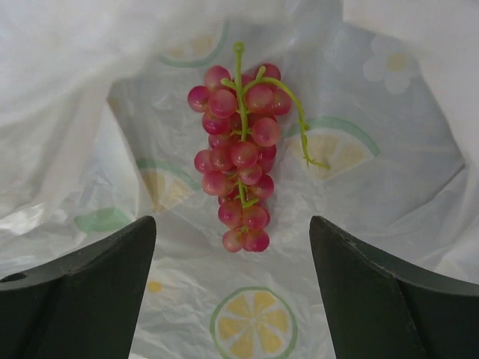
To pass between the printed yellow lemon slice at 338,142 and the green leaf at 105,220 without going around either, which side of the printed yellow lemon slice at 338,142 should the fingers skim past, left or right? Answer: left
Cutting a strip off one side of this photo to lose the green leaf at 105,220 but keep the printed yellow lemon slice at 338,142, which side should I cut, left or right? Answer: left
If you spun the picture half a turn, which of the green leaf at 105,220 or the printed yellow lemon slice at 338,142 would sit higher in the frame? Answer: the green leaf
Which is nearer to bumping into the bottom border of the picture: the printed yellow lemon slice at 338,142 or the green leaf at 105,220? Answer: the green leaf
